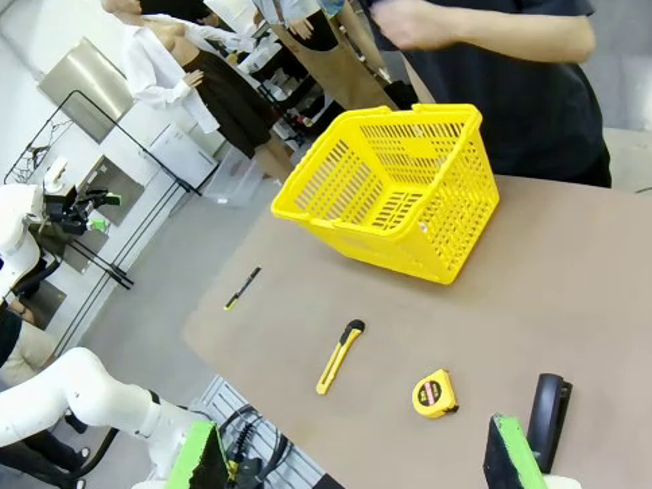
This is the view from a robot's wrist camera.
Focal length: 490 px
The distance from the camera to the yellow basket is 99.6 centimetres.
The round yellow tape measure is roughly 6.0 centimetres across.
